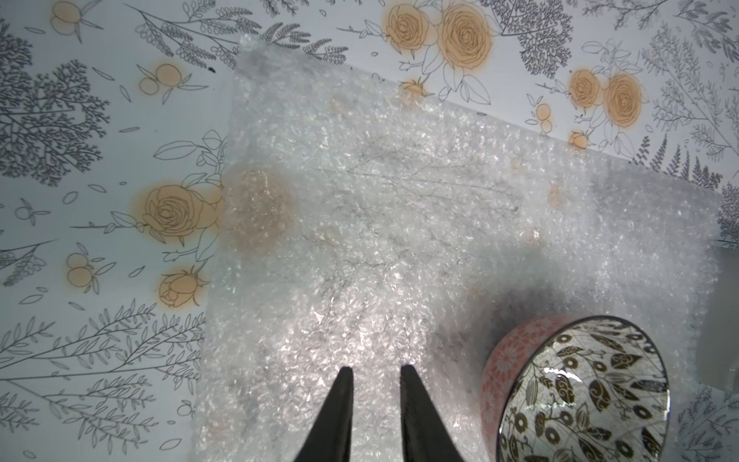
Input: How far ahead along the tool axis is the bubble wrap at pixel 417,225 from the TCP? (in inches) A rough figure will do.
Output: 4 inches
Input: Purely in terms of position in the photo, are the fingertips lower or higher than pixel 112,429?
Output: Higher
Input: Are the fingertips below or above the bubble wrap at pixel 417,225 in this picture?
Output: Below
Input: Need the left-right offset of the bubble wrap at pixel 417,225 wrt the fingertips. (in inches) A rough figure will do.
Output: Right: 1 inch
